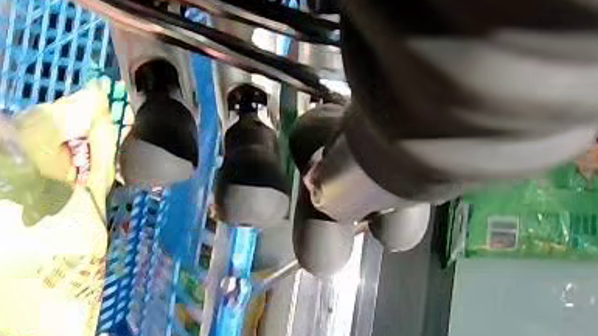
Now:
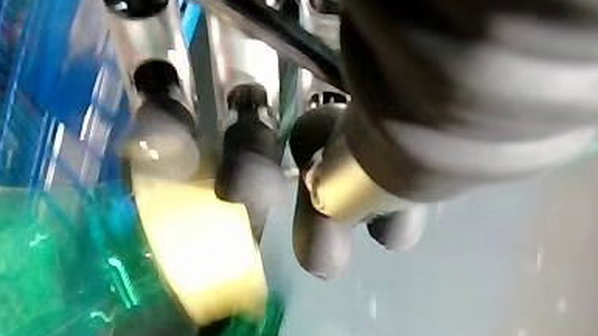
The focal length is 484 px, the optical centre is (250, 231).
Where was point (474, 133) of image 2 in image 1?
on the gripper
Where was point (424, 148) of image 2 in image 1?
on the gripper
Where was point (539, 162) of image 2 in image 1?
on the gripper
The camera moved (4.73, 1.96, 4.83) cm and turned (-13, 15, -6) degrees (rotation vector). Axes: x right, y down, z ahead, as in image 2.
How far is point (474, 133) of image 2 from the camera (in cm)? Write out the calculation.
Same point in image 1: it moves with the camera, so can't triangulate
Depth by eye ≈ 6.6 cm
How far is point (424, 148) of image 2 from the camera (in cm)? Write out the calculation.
Same point in image 1: it moves with the camera, so can't triangulate
Depth by eye ≈ 7.2 cm
